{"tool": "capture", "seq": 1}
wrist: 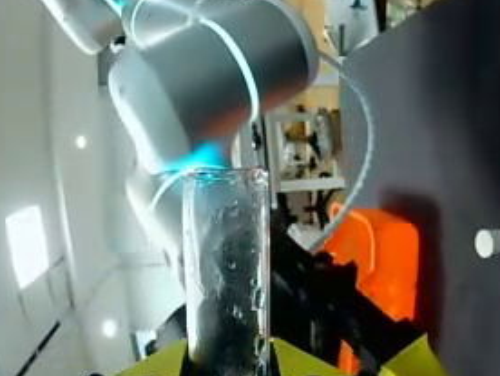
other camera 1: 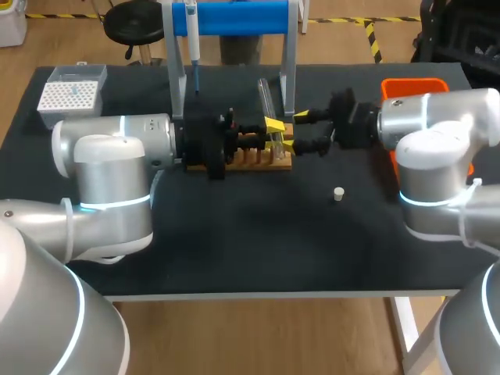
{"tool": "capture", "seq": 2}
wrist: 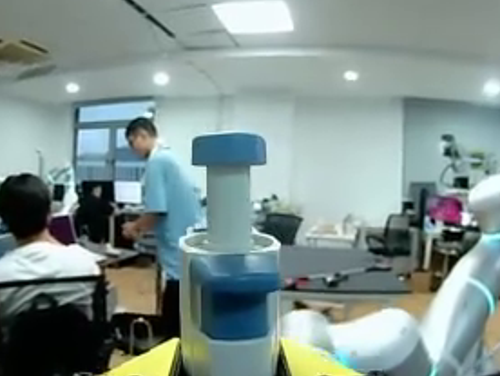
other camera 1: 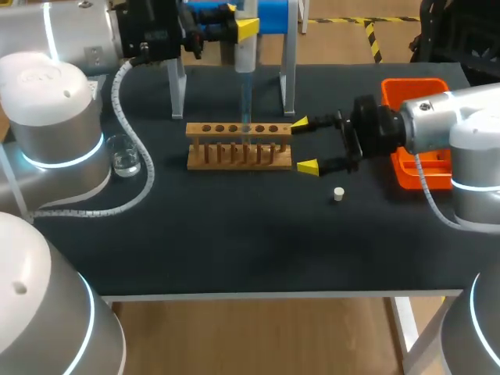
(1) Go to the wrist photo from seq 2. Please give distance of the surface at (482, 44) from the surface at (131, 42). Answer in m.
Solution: 3.51 m.
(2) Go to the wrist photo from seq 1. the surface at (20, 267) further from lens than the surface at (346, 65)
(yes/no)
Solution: Yes.
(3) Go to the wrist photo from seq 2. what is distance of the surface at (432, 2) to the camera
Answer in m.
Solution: 2.49 m.
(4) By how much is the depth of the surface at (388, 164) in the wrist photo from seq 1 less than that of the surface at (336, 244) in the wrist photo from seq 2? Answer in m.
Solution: 2.94 m.
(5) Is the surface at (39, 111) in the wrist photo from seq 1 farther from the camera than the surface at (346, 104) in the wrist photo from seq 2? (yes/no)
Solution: No.
